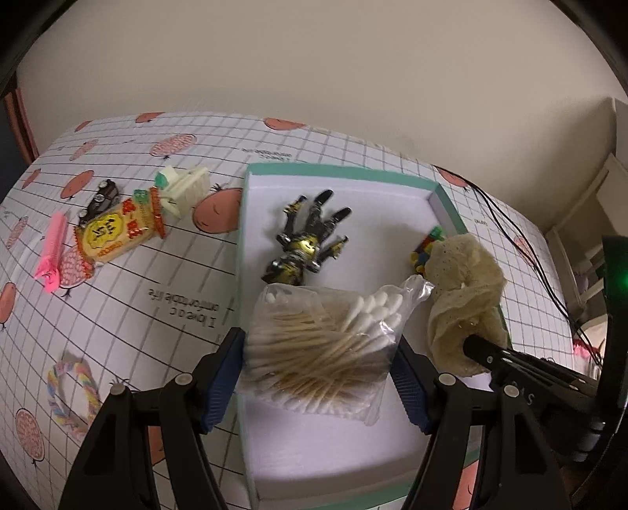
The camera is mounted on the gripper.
Input: Which is more close to camera, the spot at pixel (x=413, y=384) or the spot at pixel (x=348, y=221)?
Output: The spot at pixel (x=413, y=384)
Input: Estimate how far from the lens the spot at pixel (x=291, y=190) is. Report lengths in inches.
Output: About 9.6 inches
Input: Could you check which is nearer to the camera, the spot at pixel (x=141, y=374) or the spot at pixel (x=458, y=119)?
Output: The spot at pixel (x=141, y=374)
Input: What depth does the camera see the spot at pixel (x=334, y=360) at? Report lengths in inches.
Output: About 3.7 inches
Input: What distance is the spot at pixel (x=425, y=174) from the camera at? Report lengths in inches.
Output: About 12.6 inches
Input: Give the 3D distance separating the spot at pixel (x=334, y=360) and the spot at pixel (x=413, y=384). Report lengths in inches.
Output: About 1.3 inches
